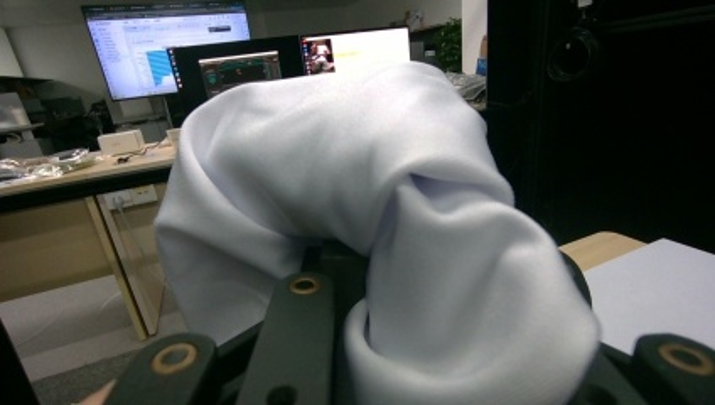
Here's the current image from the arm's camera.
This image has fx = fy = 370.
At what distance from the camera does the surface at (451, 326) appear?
It's about 0.07 m away.
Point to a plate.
No plate in view, so I can't say.
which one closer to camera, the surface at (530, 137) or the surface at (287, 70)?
the surface at (530, 137)
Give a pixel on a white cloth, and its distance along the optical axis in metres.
(371, 210), 0.07 m
